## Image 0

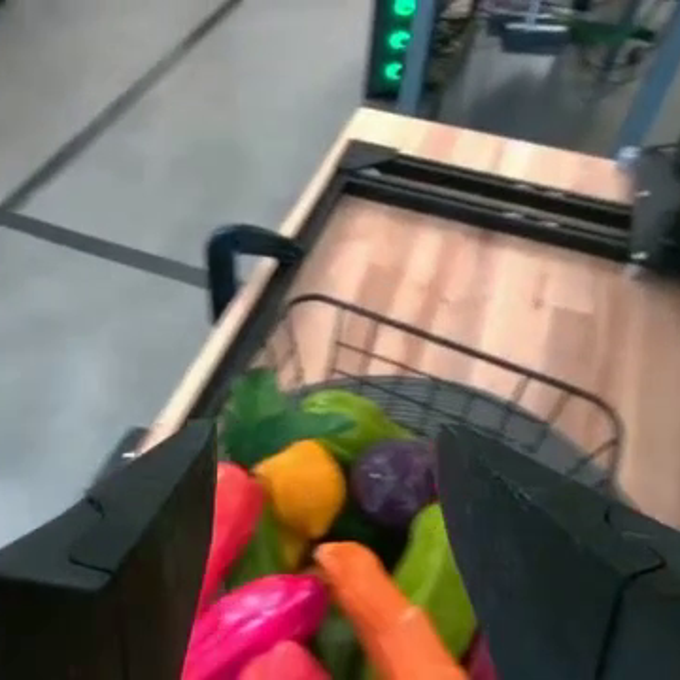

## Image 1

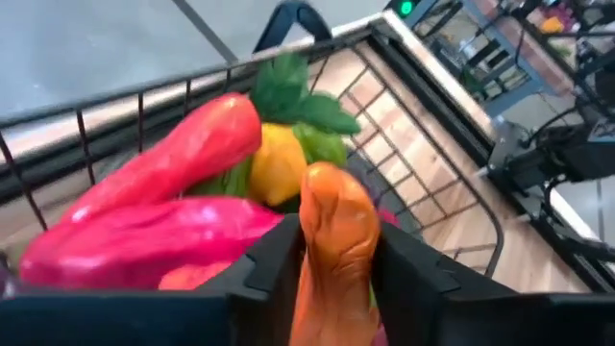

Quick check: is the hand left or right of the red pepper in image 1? right
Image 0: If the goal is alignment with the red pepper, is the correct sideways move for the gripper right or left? left
